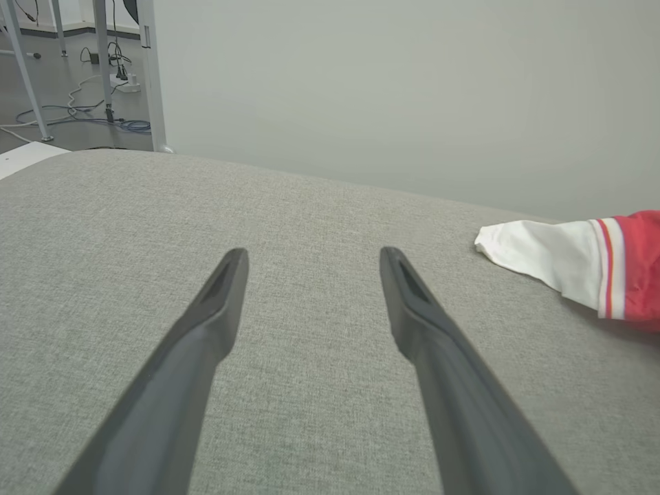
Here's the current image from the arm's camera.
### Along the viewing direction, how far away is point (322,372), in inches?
Estimated at 7.7 in.

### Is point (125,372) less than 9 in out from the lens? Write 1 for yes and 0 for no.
1

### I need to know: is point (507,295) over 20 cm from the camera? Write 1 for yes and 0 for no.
1

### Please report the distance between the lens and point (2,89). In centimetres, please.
130.4 cm from the camera.

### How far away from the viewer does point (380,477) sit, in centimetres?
Looks like 16.2 cm.

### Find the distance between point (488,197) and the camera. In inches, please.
The depth is 25.8 in.

